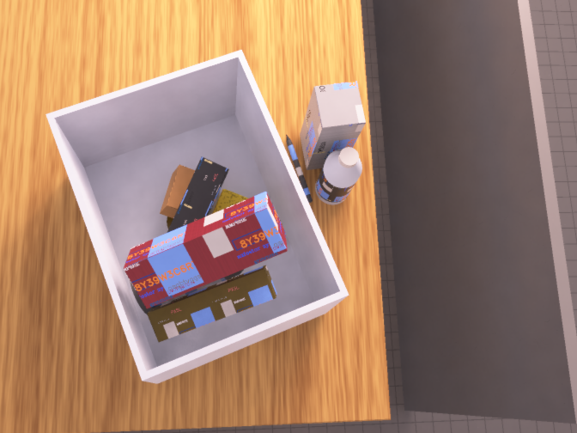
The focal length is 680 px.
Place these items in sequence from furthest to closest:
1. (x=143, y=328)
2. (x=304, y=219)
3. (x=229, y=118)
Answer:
(x=229, y=118), (x=143, y=328), (x=304, y=219)

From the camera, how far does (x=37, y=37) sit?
1228mm

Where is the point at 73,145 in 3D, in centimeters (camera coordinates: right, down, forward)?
(-34.2, -11.3, 107.2)

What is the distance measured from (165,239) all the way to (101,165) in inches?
11.97

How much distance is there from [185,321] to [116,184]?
325mm

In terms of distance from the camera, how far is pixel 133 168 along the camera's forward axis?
1179 mm

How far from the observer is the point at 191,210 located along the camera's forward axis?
3.470 ft

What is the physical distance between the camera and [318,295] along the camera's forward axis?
1.094m

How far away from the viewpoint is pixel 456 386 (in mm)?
1492

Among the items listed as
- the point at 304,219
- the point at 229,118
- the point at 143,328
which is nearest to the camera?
the point at 304,219

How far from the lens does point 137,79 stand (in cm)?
122.6

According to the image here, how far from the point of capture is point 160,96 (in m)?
1.034

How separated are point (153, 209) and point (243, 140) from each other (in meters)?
0.202

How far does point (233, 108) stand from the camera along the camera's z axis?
1.194m

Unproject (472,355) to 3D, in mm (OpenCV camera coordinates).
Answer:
(380, 286, 1393)

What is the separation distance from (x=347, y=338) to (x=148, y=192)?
0.422 m

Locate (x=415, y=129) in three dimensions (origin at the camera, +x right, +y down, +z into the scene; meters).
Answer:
(0.334, -0.230, 1.782)

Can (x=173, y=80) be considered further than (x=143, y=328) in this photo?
No

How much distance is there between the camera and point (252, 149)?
1.189m

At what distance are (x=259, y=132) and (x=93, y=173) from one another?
0.315 meters

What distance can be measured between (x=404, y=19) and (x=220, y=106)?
903 millimetres
